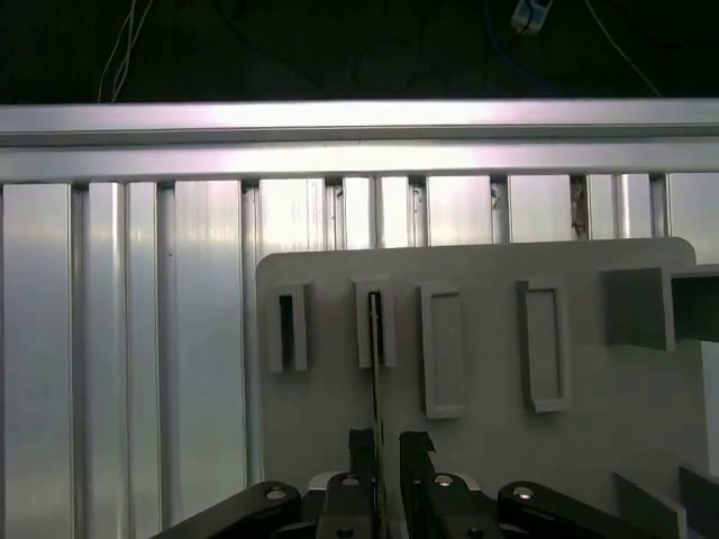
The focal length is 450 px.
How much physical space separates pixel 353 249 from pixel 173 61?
3.441ft

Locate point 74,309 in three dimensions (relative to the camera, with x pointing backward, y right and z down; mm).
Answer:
(-207, -133, 16)

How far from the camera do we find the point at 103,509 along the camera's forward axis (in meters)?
0.204

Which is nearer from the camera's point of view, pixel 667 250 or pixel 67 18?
pixel 667 250

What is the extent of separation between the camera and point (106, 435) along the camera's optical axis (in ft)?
0.674

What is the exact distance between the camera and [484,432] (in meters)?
0.203

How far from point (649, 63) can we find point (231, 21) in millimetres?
1013

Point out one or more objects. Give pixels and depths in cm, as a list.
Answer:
- grey holder plate [482,448]: 20.3 cm

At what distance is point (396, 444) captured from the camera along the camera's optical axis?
0.200 metres

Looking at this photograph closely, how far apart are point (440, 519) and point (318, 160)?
166 mm

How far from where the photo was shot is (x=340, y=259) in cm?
20.4

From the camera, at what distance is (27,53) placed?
3.404 feet

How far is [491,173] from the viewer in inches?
8.50

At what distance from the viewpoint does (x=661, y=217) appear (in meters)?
0.220

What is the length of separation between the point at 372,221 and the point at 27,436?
189mm

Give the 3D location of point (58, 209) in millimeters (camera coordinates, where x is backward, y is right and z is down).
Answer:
(-208, -141, -32)

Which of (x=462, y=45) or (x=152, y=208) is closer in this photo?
(x=152, y=208)

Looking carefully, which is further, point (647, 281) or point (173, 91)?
point (173, 91)
